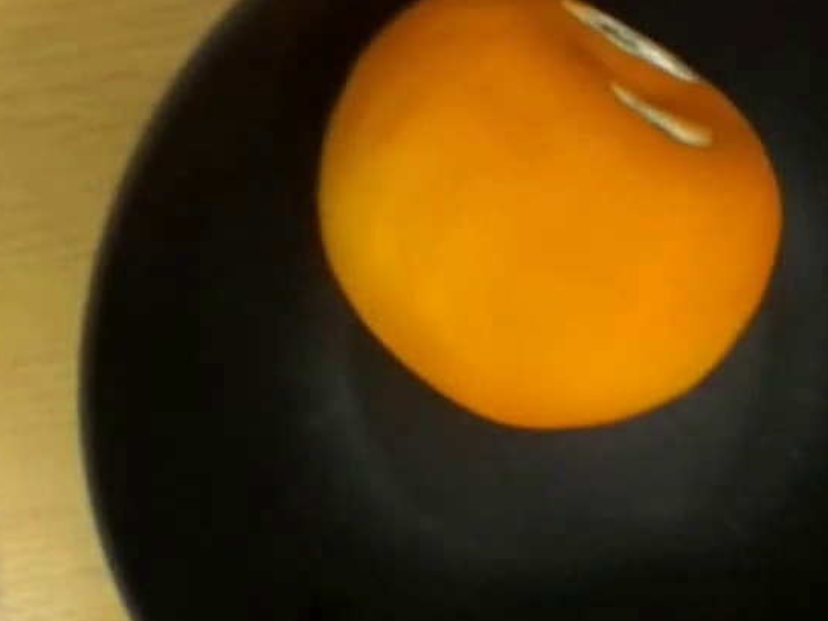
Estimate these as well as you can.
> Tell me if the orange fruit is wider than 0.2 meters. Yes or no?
No.
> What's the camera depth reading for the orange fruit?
~0.174 meters.
